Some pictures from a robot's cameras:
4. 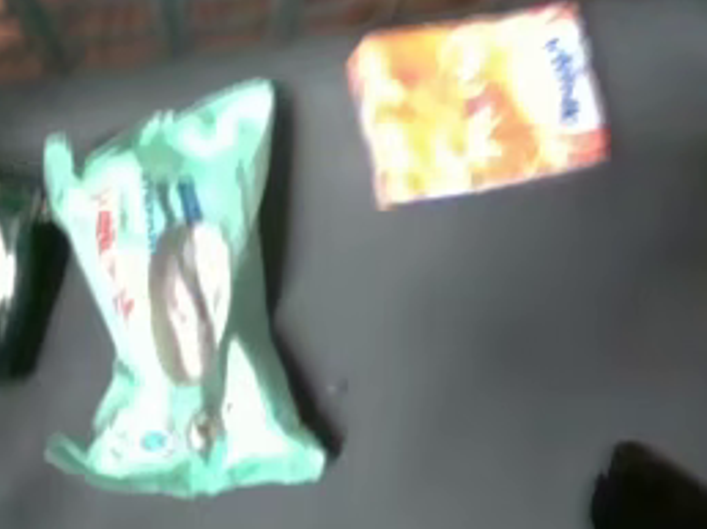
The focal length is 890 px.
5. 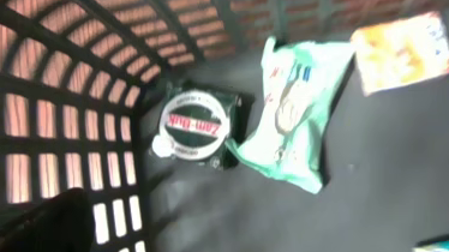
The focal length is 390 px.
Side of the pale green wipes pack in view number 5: right.
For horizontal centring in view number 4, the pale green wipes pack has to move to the right.
